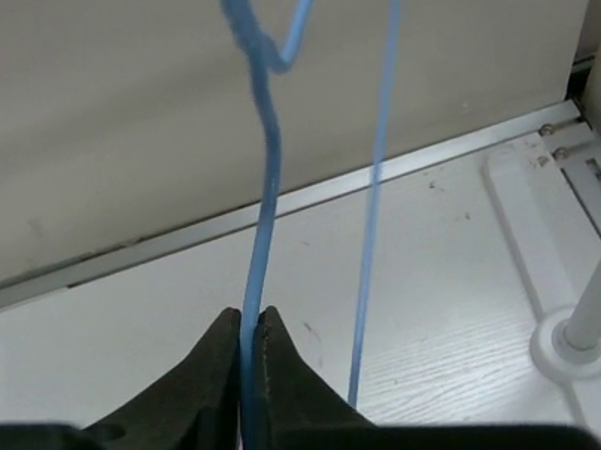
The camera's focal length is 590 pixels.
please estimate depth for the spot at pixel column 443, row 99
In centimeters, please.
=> In this image, the depth of the spot at pixel column 443, row 99 is roughly 55.2 cm.
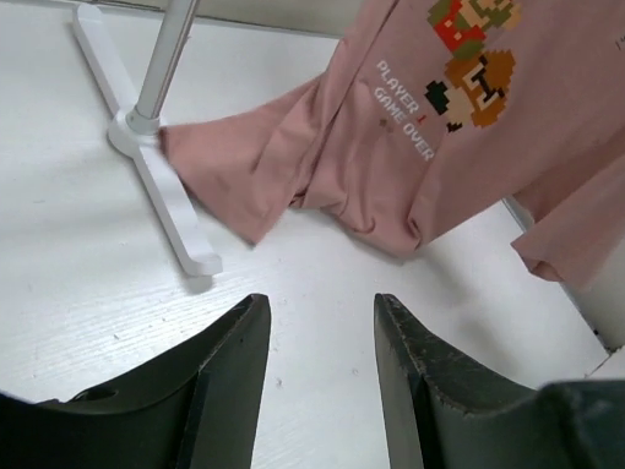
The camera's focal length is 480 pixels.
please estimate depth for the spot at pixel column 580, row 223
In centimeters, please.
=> In this image, the depth of the spot at pixel column 580, row 223 is roughly 49.3 cm.
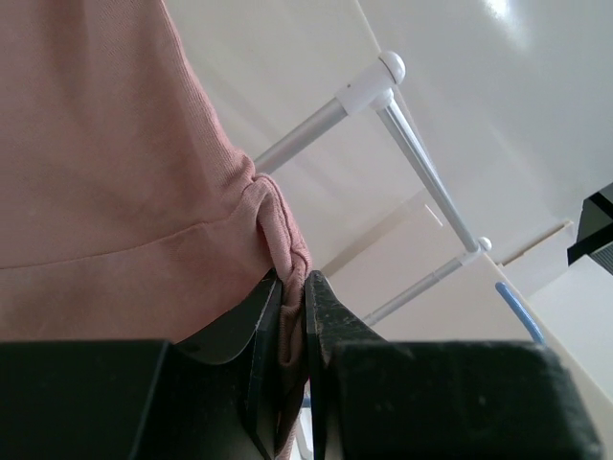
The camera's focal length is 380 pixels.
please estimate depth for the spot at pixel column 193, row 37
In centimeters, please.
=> In this image, the depth of the spot at pixel column 193, row 37 is roughly 48.7 cm.
